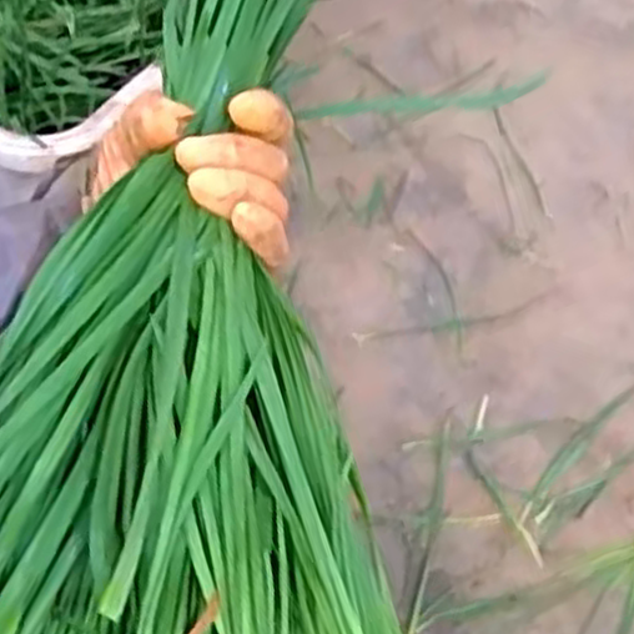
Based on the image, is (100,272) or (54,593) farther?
(100,272)

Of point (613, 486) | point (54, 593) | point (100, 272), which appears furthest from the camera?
point (613, 486)

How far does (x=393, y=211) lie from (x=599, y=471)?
44.8 cm

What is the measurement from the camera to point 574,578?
1061mm

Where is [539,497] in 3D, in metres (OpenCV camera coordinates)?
(0.260, 0.217, 1.133)

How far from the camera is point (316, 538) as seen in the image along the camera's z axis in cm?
37.3

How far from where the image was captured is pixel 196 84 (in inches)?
17.88

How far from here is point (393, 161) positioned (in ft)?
4.742

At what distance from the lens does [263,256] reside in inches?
17.52

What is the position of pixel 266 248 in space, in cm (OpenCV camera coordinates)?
(-2.5, -3.0, 44.2)

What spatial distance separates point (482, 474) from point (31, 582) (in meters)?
0.848

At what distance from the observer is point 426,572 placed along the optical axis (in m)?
1.036

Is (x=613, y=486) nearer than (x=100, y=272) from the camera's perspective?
No

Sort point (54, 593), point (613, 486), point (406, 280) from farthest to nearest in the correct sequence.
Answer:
1. point (406, 280)
2. point (613, 486)
3. point (54, 593)

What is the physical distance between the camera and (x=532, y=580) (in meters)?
1.056

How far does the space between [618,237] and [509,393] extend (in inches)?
13.75

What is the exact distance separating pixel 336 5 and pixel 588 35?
399 millimetres

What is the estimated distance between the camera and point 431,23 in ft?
5.497

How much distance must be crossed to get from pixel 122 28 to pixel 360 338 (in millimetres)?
488

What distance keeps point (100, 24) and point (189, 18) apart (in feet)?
1.743

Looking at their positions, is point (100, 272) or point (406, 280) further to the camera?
point (406, 280)

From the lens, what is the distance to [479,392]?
1.210 meters

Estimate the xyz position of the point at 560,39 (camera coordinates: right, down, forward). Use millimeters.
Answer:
(370, -423, 1613)
